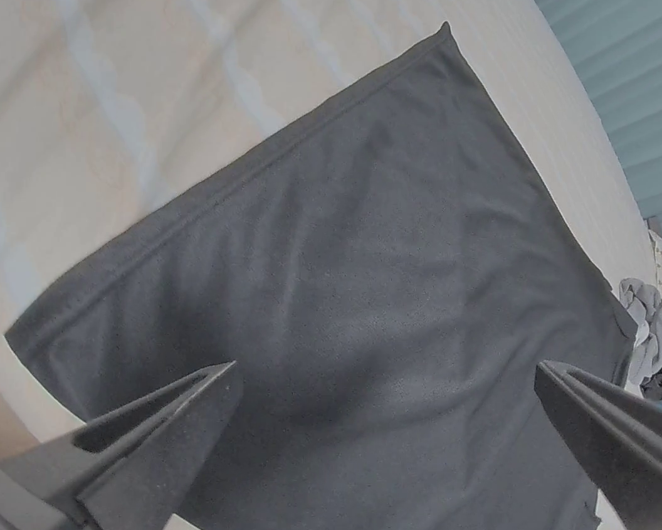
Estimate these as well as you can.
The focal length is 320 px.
Q1. Could you check if the surface at [514, 476] is closer to the camera than 5.9 in? (yes/no)
A1. no

Q2. What's the range from the camera to the surface at [362, 495] (inches)?
A2. 6.3 in

Q3. From the camera's point of view, which is nearer: the surface at [115, 83] or the surface at [419, 477]?
A3. the surface at [115, 83]

Q4. What is the depth value of the surface at [289, 63] (inches)?
A4. 7.2 in

Q5. Work out how far the surface at [405, 97] is from the camera's viewpoint. Answer in inches.
A5. 9.0 in

Q6. Estimate how far the surface at [405, 97] lies from the surface at [362, 495] in the physical scene. Answer in inches.
A6. 10.6 in

Q7. Next, the distance between the surface at [137, 212] and the surface at [289, 63]. Answer in inches.
A7. 5.1 in

